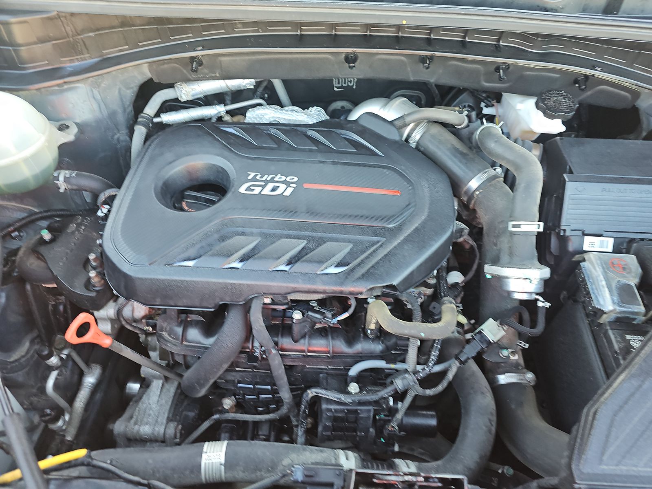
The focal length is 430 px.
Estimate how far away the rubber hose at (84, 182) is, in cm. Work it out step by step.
Endpoints: (52, 179), (113, 184)
True size ≈ 9.9 cm
Apparent size = sqrt((113 - 52)^2 + (184 - 179)^2) = 61 px
Distance from the camera = focal length * true size / apparent size = 430 * 9.9 / 61 = 69.8 cm
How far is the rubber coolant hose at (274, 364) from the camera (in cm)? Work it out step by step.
Endpoints: (255, 297), (285, 416)
True size ≈ 19.0 cm
Apparent size = sqrt((285 - 255)^2 + (416 - 297)^2) = 123 px
Distance from the camera = focal length * true size / apparent size = 430 * 19.0 / 123 = 66.4 cm
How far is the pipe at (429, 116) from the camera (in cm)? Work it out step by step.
Endpoints: (391, 121), (467, 119)
True size ≈ 13.0 cm
Apparent size = sqrt((467 - 391)^2 + (121 - 119)^2) = 76 px
Distance from the camera = focal length * true size / apparent size = 430 * 13.0 / 76 = 73.6 cm
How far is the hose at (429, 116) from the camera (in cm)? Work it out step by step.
Endpoints: (391, 121), (467, 119)
True size ≈ 13.1 cm
Apparent size = sqrt((467 - 391)^2 + (121 - 119)^2) = 76 px
Distance from the camera = focal length * true size / apparent size = 430 * 13.1 / 76 = 74.1 cm
